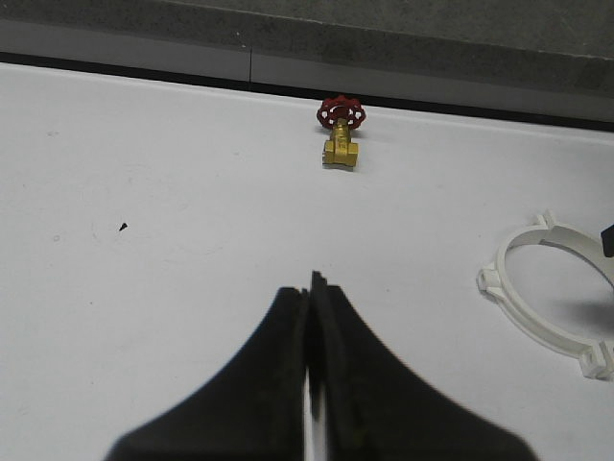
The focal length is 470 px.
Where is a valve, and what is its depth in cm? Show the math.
Location: (342, 114)
Edge pixels: (336, 164), (343, 96)
Apparent size = sqrt((343 - 336)^2 + (164 - 96)^2) = 68 px
Actual size: about 7.2 cm
Depth = focal length * actual size / apparent size = 470 * 7.2 / 68 = 49.8 cm
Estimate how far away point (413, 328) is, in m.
0.365
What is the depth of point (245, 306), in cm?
36.3
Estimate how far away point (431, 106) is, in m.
0.579
